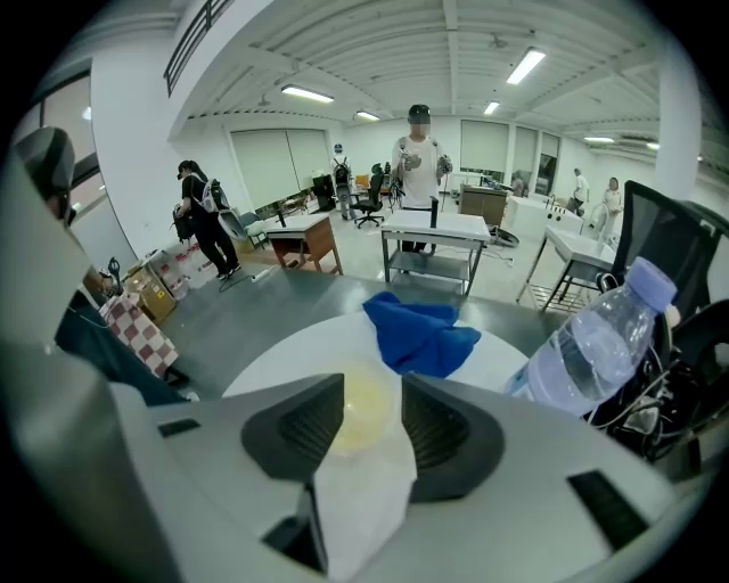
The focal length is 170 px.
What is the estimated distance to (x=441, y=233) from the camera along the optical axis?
1.005 meters

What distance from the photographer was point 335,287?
1.458m

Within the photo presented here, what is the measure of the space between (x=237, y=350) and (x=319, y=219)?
4.329ft

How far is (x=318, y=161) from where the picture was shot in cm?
440.7

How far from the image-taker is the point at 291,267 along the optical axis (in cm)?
201.7

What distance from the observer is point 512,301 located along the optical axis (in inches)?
56.37

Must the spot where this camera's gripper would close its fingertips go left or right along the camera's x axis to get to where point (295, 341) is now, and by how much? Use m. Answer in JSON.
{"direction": "left", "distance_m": 0.120}

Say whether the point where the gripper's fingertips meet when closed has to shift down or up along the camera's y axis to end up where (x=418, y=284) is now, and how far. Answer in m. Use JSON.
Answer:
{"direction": "up", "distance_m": 0.104}

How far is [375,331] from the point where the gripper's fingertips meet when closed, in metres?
0.159

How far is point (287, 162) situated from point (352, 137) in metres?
2.108

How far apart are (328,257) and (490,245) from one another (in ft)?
7.981

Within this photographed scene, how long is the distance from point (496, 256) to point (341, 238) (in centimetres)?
248.9

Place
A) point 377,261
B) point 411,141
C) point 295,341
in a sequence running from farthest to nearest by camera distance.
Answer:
point 377,261
point 411,141
point 295,341

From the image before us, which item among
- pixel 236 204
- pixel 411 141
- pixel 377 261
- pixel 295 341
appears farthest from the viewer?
pixel 236 204

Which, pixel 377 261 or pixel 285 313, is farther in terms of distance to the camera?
pixel 377 261

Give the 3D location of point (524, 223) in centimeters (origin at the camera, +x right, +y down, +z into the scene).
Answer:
(280.2, -122.0, 242.3)

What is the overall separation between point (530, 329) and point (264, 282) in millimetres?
2352

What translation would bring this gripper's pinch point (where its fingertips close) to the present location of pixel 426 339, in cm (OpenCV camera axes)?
(6.9, 0.5, 8.1)

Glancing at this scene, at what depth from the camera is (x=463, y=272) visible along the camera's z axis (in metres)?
1.196

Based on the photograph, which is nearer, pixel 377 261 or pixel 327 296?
pixel 327 296

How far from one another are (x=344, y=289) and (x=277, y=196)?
12.488 ft

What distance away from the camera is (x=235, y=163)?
7.820 ft

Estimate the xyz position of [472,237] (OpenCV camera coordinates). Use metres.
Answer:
(0.599, -0.316, 0.925)

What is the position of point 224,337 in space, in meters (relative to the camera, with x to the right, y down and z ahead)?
(-1.205, 0.392, 1.117)

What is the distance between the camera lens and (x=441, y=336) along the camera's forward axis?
0.592 feet

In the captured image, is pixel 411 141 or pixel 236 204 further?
pixel 236 204

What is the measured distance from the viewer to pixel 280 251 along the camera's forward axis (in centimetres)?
175.6
